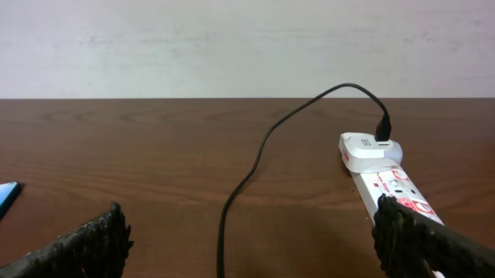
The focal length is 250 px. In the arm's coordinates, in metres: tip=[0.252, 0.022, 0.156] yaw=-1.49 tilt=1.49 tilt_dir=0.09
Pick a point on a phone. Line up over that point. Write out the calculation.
Phone: at (11, 188)
Where the gripper would land: below the picture
Error right in the picture: about -0.341 m
Error up in the picture: about 0.203 m
Picture right, in the arm's axes = (cos(yaw), sin(yaw)) = (cos(-1.49), sin(-1.49)) = (0.081, -0.997)
Picture up, in the arm's axes = (-sin(yaw), cos(yaw)) = (0.997, 0.081)
Move = error right * picture right + error up * picture up = -0.341 * (0.081, -0.997) + 0.203 * (0.997, 0.081) = (0.175, 0.356) m
Target = tip + move = (0.252, 0.022) + (0.175, 0.356) = (0.427, 0.378) m
Distance to move = sqrt(0.175^2 + 0.356^2) = 0.397 m
Lined up to begin with (within 0.02 m)? 0.397 >= 0.02, so no
